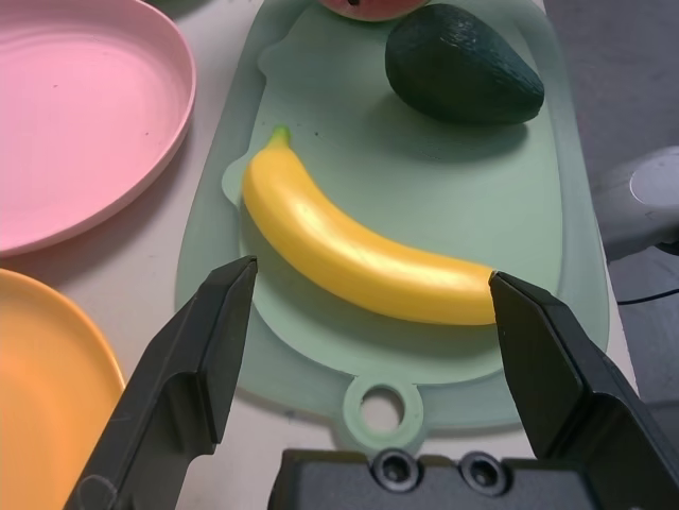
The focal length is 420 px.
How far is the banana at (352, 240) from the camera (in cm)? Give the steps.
Actual span ≈ 13.1 cm
Endpoints: (247, 168), (473, 324)
Span in pixels = √((473 − 247)² + (324 − 168)²) = 275 px
Distance from the camera = focal length × actual span / span in pixels = 420 × 13.1 / 275 = 20.0 cm
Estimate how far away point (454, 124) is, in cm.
25.9
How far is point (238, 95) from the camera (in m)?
0.271
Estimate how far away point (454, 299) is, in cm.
18.3
